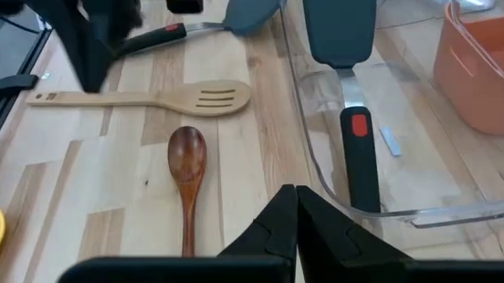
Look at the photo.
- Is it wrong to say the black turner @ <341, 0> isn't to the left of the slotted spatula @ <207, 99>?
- no
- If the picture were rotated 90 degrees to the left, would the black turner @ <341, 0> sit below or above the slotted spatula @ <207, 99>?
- above
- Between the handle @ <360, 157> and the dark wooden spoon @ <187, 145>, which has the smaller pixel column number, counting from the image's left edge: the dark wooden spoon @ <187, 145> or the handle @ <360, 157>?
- the dark wooden spoon
